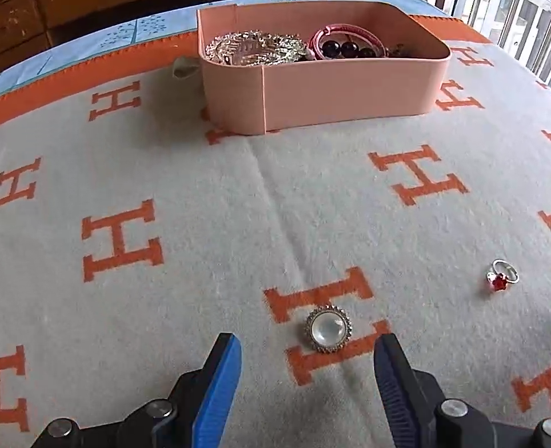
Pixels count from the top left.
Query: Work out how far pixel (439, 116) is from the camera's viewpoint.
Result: It's about 23.5 centimetres away.
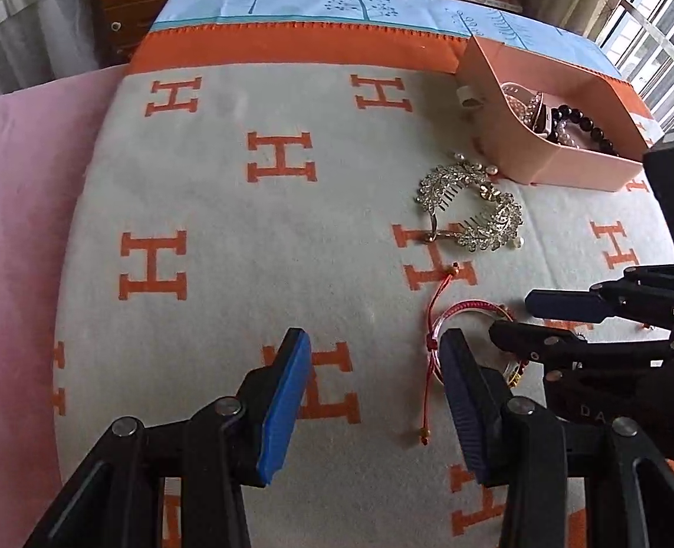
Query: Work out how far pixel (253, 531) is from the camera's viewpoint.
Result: It's about 15.2 centimetres away.
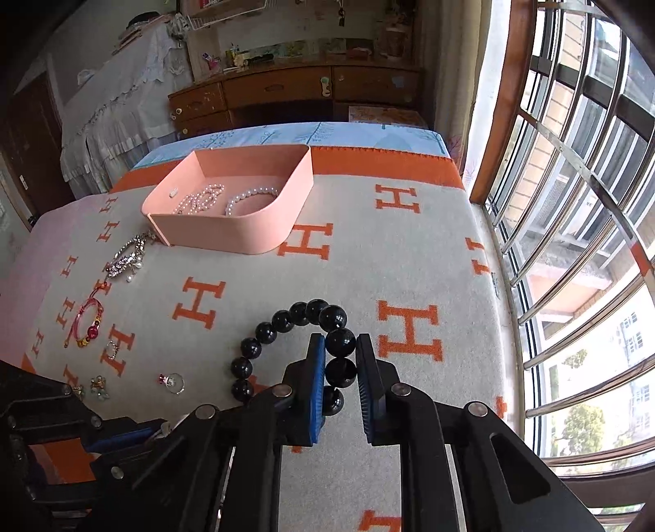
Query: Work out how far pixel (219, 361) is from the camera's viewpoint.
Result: It's about 16.5 centimetres away.
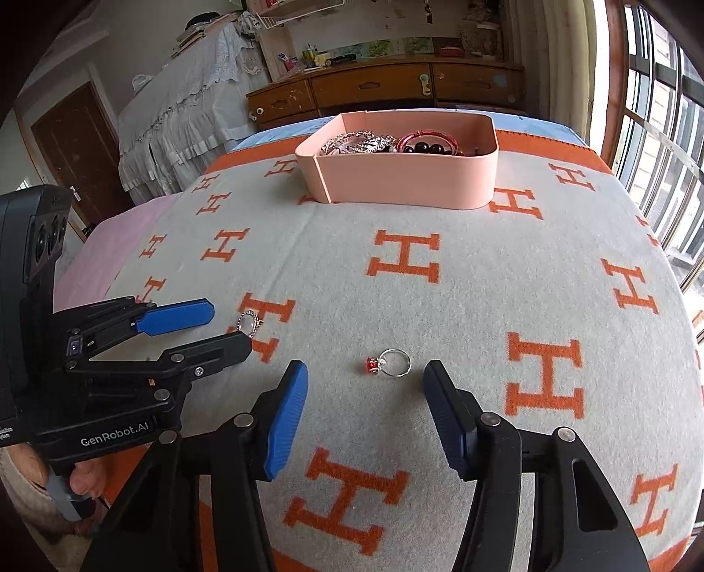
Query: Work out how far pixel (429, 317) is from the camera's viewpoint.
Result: It's about 14.5 centimetres away.
